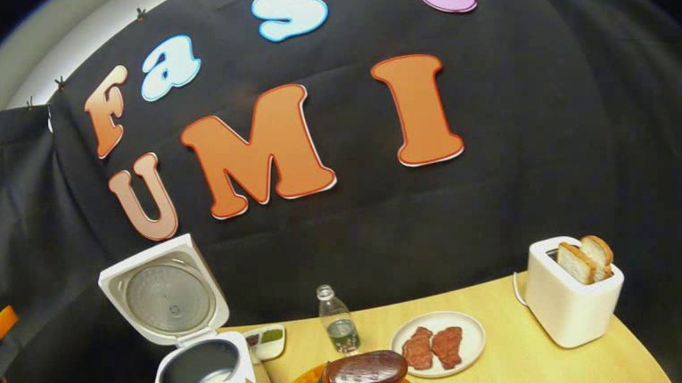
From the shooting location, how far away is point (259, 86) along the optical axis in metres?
0.631

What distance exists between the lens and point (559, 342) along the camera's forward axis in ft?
1.036

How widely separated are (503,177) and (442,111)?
240 millimetres

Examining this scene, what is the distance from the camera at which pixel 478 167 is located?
0.639 m

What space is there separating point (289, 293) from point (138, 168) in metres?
0.638

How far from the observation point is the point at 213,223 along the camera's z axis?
2.399ft

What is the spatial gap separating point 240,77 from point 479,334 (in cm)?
84.8

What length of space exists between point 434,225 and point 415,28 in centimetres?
56.9

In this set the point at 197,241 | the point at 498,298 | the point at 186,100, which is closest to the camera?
the point at 498,298

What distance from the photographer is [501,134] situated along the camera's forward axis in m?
0.611

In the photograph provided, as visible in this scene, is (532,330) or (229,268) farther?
(229,268)

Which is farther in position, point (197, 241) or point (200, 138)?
point (197, 241)

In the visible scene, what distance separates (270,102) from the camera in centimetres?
64.0

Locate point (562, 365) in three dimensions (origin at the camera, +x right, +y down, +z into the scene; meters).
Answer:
(0.387, 0.313, 0.279)

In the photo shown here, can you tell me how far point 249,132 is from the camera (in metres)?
0.662

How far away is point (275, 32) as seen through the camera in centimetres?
59.0

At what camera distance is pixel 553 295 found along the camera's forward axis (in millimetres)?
364

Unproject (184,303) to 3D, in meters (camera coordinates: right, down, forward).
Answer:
(-0.330, 0.248, 0.482)

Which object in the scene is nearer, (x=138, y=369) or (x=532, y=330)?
(x=532, y=330)

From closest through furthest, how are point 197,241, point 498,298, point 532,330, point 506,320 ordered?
1. point 532,330
2. point 506,320
3. point 498,298
4. point 197,241

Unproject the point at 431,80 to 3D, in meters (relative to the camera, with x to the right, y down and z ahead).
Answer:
(0.207, -0.303, 0.598)

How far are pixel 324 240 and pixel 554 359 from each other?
62.0 centimetres

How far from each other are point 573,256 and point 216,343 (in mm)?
717
